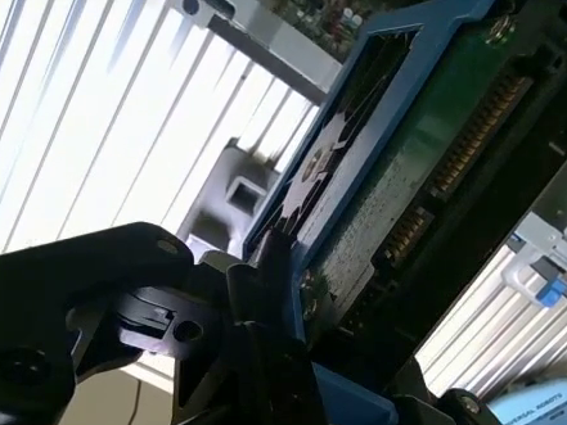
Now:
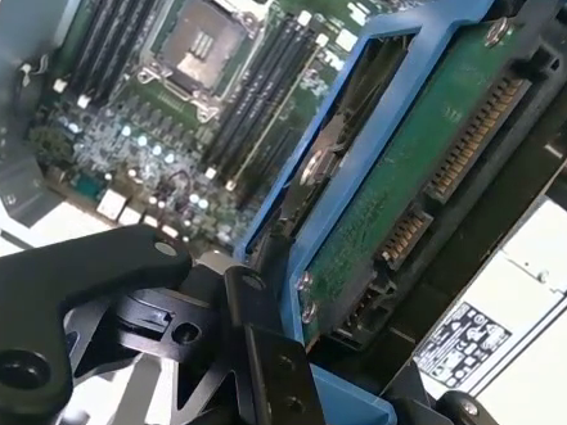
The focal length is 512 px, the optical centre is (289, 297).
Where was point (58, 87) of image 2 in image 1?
out of view
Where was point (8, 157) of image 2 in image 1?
out of view
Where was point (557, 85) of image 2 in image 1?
moved
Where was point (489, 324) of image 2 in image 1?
out of view
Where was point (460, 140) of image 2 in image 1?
moved
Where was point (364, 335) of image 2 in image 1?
moved
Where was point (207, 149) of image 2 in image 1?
out of view
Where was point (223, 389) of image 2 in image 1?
on the gripper
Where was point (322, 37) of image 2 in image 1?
out of view
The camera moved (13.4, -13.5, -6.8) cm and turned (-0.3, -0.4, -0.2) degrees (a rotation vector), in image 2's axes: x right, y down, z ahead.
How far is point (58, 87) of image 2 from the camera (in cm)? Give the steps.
Same point in image 1: out of view, so can't triangulate
Estimated depth ≈ 40.7 cm
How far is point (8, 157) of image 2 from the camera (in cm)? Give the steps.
Same point in image 1: out of view, so can't triangulate
Estimated depth ≈ 37.7 cm
